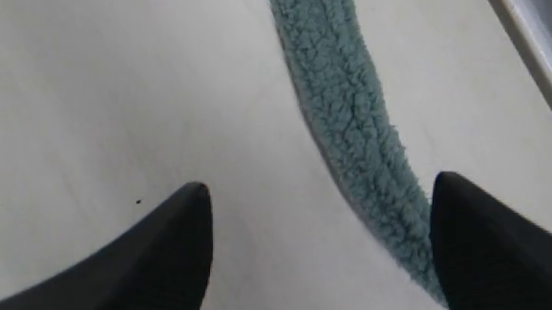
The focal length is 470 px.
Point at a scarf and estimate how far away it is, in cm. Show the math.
Position in the image: (328, 64)
Opposite edges: (303, 112), (380, 86)
Apparent size = √((380 - 303)² + (112 - 86)²) = 81 px
Real size ≈ 3.5 cm
Depth = focal length · real size / apparent size = 470 · 3.5 / 81 = 20.3 cm
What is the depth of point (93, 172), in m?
0.191
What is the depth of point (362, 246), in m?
0.204
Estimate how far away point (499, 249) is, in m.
0.081
